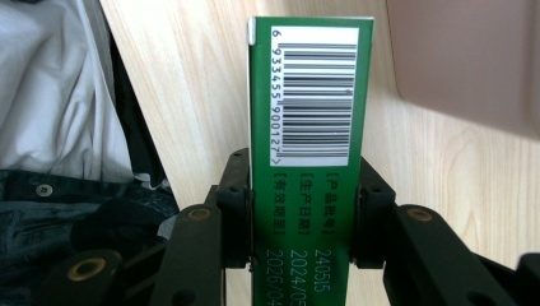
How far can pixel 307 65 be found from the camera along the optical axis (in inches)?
2.65

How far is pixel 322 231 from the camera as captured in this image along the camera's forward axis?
0.081 metres

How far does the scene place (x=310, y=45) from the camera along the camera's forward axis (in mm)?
66

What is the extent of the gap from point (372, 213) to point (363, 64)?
41 mm

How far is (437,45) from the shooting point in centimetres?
15.2

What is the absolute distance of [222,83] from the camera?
0.698 feet

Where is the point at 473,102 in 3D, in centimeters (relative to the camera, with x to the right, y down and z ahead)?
(10.3, -2.5, 13.9)

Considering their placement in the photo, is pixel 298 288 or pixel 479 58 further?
pixel 479 58

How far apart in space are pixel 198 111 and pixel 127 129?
0.104 meters

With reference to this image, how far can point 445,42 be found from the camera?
0.145 metres

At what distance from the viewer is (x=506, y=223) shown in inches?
10.09

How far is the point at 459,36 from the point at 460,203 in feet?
0.572

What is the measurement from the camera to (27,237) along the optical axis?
0.253 metres

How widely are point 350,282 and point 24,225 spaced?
0.309 metres

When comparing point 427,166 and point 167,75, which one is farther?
point 427,166

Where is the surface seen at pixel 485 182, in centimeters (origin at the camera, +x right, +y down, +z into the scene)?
(19.2, 2.7, 24.3)

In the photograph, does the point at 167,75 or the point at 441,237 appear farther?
the point at 167,75

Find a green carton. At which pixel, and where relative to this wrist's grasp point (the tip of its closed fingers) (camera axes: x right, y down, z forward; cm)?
(310, 96), offset (0.1, -2.1, -4.2)
